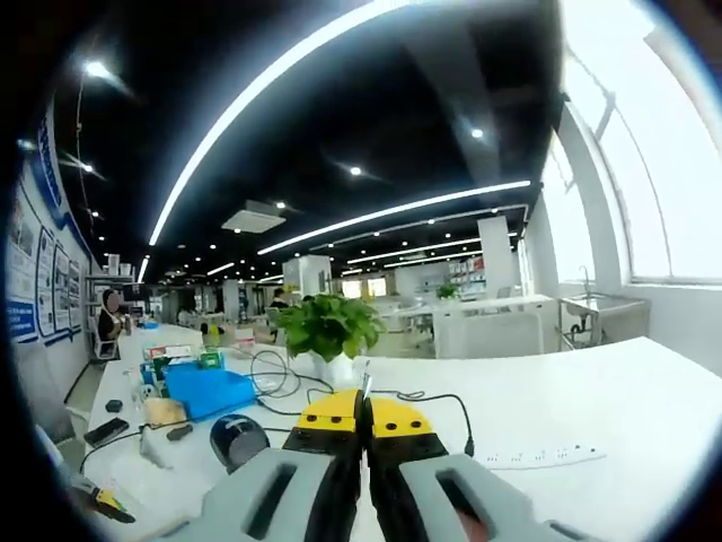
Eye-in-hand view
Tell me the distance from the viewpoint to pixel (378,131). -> 236 centimeters
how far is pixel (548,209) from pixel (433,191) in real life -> 202 centimeters
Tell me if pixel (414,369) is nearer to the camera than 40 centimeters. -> no
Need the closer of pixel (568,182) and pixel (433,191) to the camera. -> pixel (568,182)
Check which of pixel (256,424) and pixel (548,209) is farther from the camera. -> pixel (548,209)
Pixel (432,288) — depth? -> 447 centimeters
